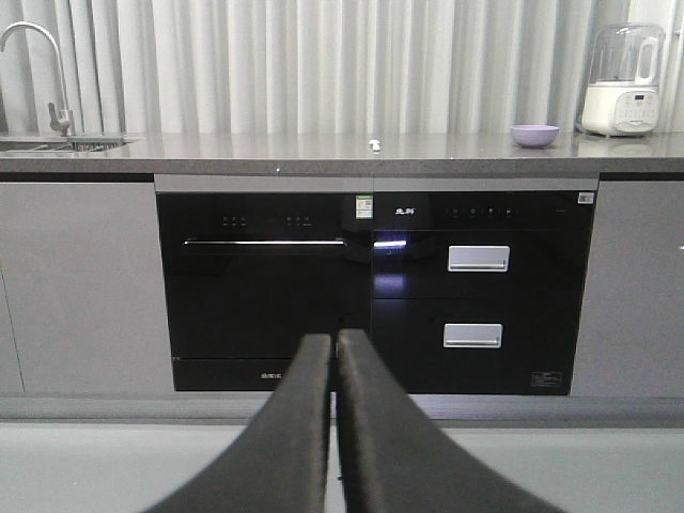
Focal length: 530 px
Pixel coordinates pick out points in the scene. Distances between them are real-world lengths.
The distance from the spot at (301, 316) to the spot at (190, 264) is 0.35 m.
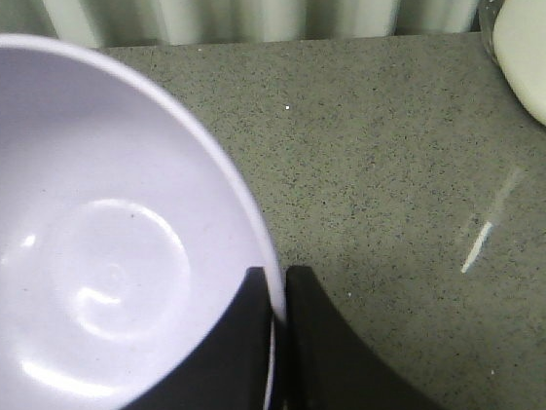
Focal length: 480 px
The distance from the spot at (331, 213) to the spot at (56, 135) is 0.34 m.
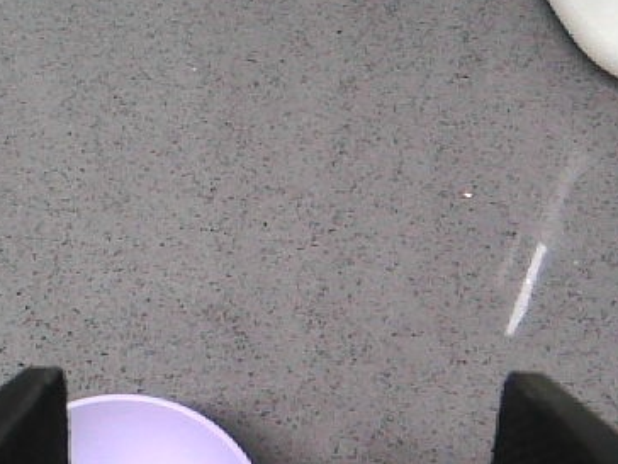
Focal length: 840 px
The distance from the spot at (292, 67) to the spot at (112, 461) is 0.30 m.
